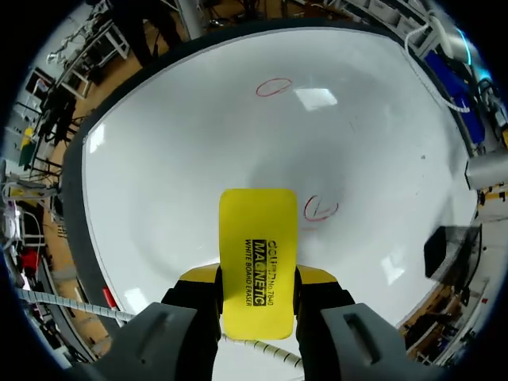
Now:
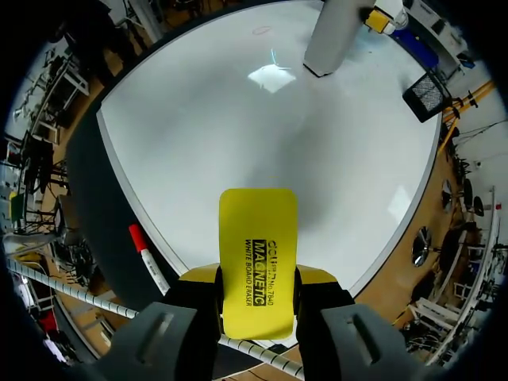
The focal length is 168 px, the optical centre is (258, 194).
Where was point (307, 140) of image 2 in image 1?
hidden
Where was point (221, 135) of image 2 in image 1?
[165, 274]
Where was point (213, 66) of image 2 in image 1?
[176, 158]
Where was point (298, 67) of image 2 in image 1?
hidden
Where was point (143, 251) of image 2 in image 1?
[112, 307]
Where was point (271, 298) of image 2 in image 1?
moved
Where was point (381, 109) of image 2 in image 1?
[375, 280]
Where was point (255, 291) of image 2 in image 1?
moved
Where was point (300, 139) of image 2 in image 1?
hidden
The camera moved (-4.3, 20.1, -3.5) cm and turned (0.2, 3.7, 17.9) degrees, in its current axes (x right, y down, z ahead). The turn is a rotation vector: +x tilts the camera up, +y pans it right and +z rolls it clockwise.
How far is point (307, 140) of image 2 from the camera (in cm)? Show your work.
In image 1: hidden, so can't triangulate
Depth ≈ 19.0 cm
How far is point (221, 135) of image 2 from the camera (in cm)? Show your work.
In image 1: (165, 274)
Lens distortion: too large to triangulate
Depth ≈ 19.2 cm
